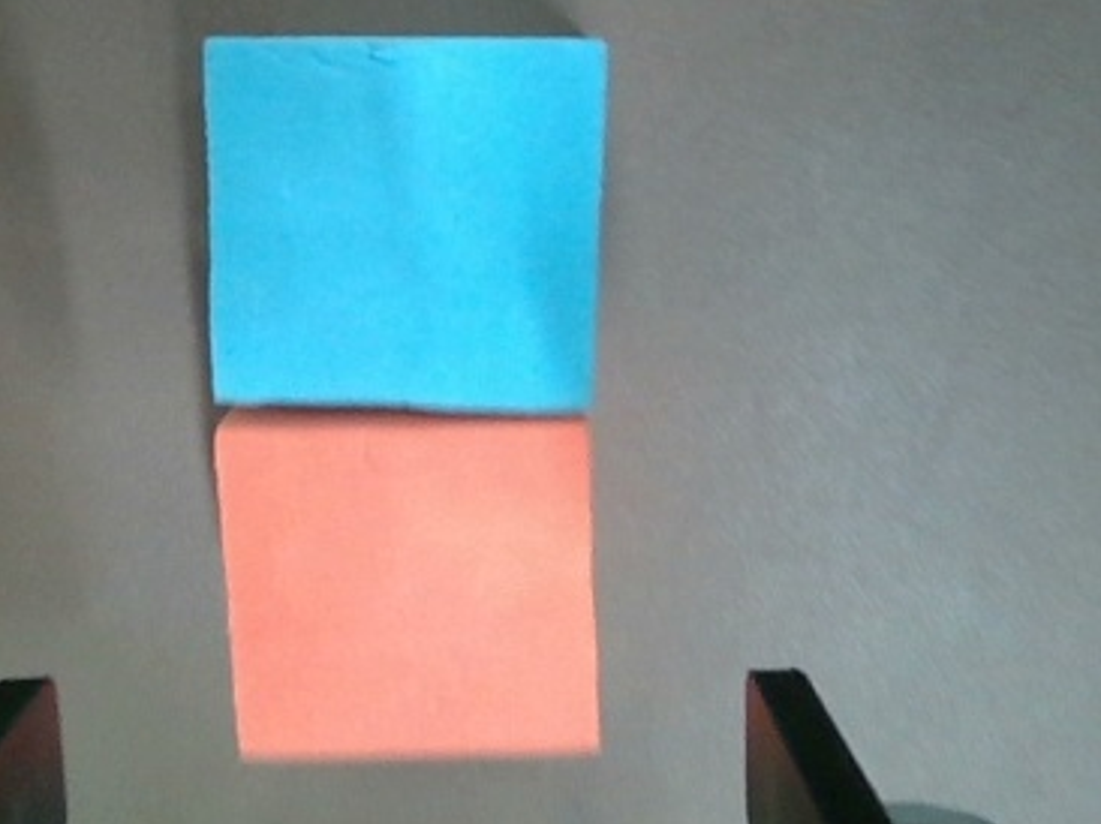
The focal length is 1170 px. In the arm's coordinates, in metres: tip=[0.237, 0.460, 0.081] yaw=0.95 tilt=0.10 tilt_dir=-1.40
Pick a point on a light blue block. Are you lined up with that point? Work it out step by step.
Light blue block: at (404, 184)
Going straight down, the gripper lands at: (429, 583)
Offset right in the picture ≈ -0.002 m
Offset up in the picture ≈ 0.067 m
Picture right, in the arm's axes = (cos(yaw), sin(yaw)) = (cos(0.95), sin(0.95)) = (0.582, 0.813)
Picture up, in the arm's axes = (-sin(yaw), cos(yaw)) = (-0.813, 0.582)
Move = offset right * picture right + offset up * picture up = -0.002 * (0.582, 0.813) + 0.067 * (-0.813, 0.582) = (-0.056, 0.037) m
New position = tip + move = (0.237, 0.460) + (-0.056, 0.037) = (0.181, 0.497) m
Distance to move = sqrt((-0.056)^2 + 0.037^2) = 0.067 m
Lined up (within 0.02 m)? 0.067 >= 0.02, so no
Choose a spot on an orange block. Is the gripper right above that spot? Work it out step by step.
Orange block: at (404, 551)
Going straight down, the gripper lands at: (429, 583)
Offset right in the picture ≈ -0.004 m
Offset up in the picture ≈ 0.006 m
Picture right, in the arm's axes = (cos(yaw), sin(yaw)) = (cos(0.95), sin(0.95)) = (0.582, 0.813)
Picture up, in the arm's axes = (-sin(yaw), cos(yaw)) = (-0.813, 0.582)
Move = offset right * picture right + offset up * picture up = -0.004 * (0.582, 0.813) + 0.006 * (-0.813, 0.582) = (-0.007, 0.000) m
New position = tip + move = (0.237, 0.460) + (-0.007, 0.000) = (0.230, 0.460) m
Distance to move = sqrt((-0.007)^2 + 0.000^2) = 0.007 m
Lined up (within 0.02 m)? 0.007 < 0.02, so yes
